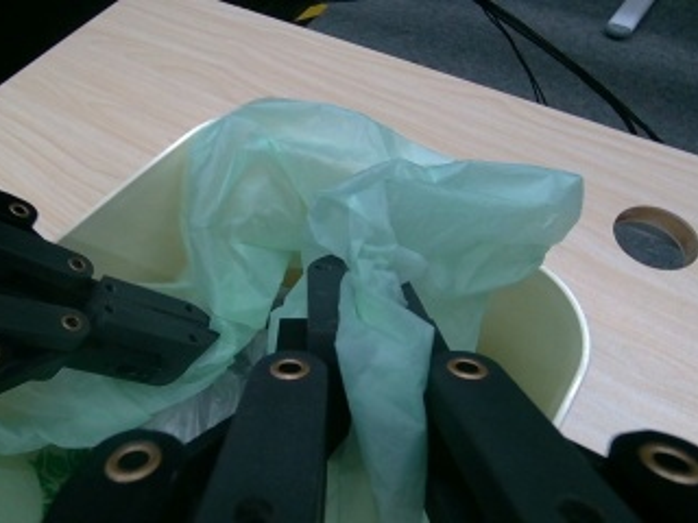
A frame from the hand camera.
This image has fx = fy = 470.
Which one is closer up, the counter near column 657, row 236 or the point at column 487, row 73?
Closer: the counter near column 657, row 236
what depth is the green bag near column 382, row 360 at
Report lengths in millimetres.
The camera is 76 mm from the green bag near column 382, row 360.
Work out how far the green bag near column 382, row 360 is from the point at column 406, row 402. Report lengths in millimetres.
The distance is about 7 mm.
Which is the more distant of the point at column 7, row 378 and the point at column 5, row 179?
the point at column 5, row 179
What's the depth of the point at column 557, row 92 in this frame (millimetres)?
Approximately 1314 mm.
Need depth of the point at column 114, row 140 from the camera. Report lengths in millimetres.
About 379 mm.
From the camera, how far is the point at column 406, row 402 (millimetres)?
About 72 mm.
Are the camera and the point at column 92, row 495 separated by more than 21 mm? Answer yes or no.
yes
